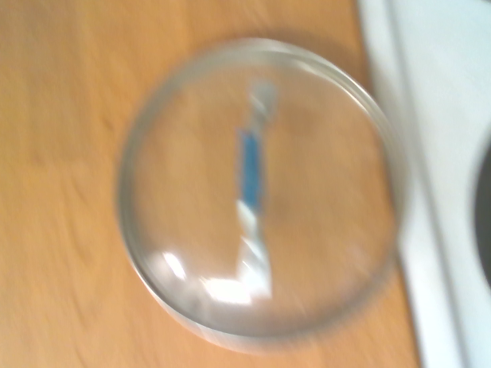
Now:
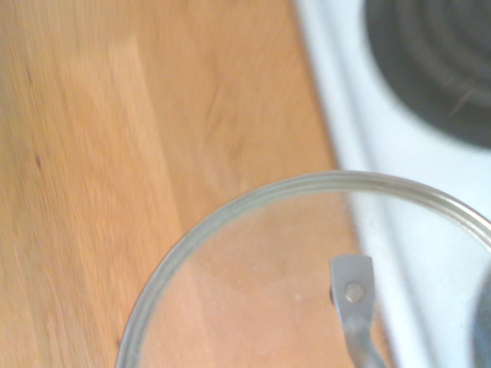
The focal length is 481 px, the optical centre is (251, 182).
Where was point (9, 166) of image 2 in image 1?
out of view
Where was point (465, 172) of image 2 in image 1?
out of view
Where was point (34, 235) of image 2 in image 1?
[42, 14]
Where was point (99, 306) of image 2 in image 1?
[95, 94]
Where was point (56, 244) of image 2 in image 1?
[63, 26]
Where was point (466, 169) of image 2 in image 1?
out of view
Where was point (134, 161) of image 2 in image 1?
out of view
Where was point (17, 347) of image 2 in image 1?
[6, 120]
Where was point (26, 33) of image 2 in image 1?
out of view
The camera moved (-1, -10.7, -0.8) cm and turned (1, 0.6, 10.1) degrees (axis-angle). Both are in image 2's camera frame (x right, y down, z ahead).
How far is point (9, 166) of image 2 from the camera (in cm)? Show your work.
Same point in image 1: out of view, so can't triangulate
Depth by eye ≈ 31.1 cm
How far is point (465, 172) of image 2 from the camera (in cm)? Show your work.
Same point in image 1: out of view, so can't triangulate
Depth by eye ≈ 30.3 cm
